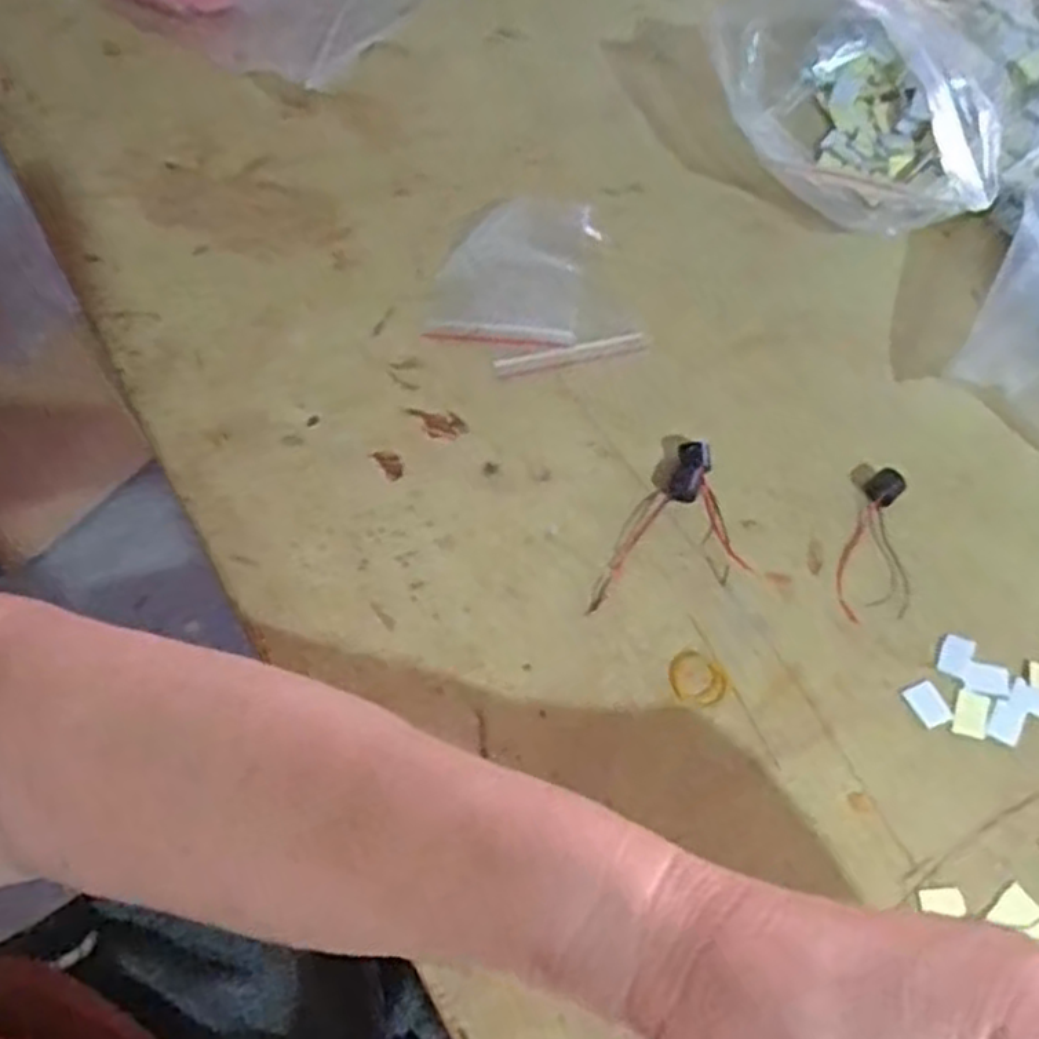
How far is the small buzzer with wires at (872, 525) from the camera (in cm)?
35.8
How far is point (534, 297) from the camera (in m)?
0.41
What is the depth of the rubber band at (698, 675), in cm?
33.6
